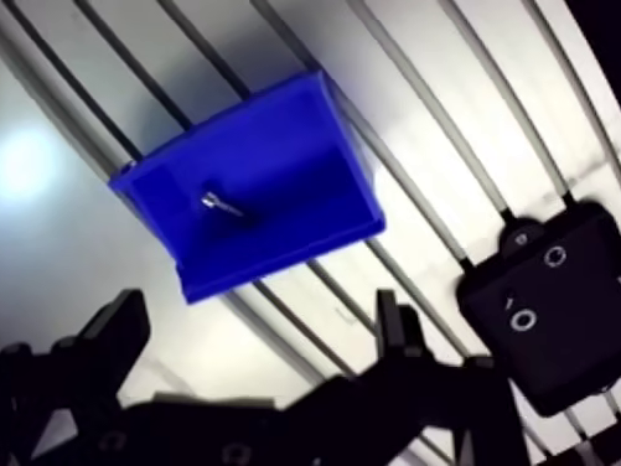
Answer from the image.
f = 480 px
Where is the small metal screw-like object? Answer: It is in the blue bin.
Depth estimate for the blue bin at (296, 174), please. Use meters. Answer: approximately 0.348 m
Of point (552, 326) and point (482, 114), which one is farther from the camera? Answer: point (552, 326)
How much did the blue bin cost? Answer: I can't tell the blue bin's price from the photo.
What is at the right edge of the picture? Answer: A black tray-like holder
